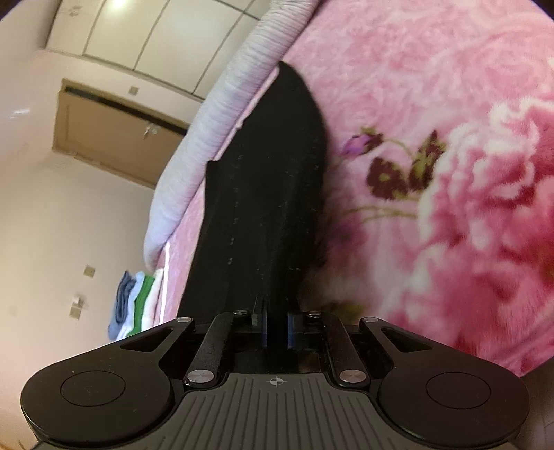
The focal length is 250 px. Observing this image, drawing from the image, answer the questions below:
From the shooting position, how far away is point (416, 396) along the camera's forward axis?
1.78 inches

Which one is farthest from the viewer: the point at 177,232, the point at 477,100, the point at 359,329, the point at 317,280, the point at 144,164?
the point at 144,164

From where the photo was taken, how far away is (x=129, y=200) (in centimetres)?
236.9

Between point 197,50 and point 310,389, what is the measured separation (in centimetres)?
240.0

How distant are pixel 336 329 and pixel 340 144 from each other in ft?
0.678

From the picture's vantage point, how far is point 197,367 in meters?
0.061

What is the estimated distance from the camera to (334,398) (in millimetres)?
49

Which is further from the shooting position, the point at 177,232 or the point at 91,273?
the point at 91,273

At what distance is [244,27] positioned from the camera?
1.584 meters

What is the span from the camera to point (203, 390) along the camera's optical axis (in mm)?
52

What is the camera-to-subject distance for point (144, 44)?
1520mm

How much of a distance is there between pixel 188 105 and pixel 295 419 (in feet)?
8.184

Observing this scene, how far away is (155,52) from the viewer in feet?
5.260

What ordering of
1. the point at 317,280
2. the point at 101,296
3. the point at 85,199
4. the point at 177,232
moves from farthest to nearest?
the point at 85,199 > the point at 101,296 > the point at 177,232 > the point at 317,280

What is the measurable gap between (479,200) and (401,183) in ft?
0.199

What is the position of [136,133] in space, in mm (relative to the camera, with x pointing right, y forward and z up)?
(-1322, 2051, 1005)

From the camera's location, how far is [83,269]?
170.6 centimetres

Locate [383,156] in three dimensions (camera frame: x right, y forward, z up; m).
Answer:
(0.083, 0.181, 0.065)

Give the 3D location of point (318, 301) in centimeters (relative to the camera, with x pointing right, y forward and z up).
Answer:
(3.2, 19.3, -4.7)

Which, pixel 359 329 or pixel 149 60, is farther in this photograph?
pixel 149 60

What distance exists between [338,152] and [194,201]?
83.1cm

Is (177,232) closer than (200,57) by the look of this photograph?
Yes

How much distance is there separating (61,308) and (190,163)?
1.615 metres
